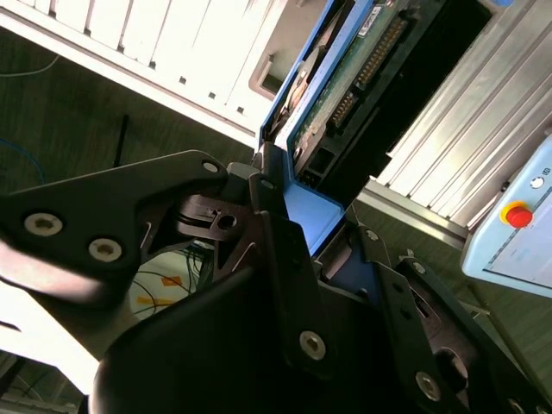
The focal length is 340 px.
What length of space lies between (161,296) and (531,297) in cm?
186.6

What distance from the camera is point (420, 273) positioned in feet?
0.386

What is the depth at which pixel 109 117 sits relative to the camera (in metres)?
1.285

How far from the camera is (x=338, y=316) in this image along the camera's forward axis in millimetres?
85

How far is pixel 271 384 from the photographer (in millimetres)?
61

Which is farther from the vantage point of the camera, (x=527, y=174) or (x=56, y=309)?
(x=527, y=174)

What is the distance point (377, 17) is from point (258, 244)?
9.3 centimetres

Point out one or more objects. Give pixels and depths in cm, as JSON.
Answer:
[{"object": "connectors", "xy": [370, 60], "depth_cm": 11.4}, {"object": "disk", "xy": [346, 78], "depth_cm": 12.6}]

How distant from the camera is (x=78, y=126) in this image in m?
1.307

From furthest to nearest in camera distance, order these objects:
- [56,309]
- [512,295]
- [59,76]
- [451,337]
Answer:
[512,295], [59,76], [451,337], [56,309]

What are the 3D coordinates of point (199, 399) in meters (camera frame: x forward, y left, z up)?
(0.054, 0.012, -0.031)

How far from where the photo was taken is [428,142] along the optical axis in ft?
1.524

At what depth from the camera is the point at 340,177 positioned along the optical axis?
131 mm

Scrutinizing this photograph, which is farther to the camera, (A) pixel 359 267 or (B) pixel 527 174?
(B) pixel 527 174

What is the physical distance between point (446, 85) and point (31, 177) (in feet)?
5.253

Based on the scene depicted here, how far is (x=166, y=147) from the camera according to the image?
4.407 ft

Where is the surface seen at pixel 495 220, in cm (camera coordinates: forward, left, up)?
(48.1, -31.4, -2.2)

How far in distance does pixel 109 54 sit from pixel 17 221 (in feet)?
1.383
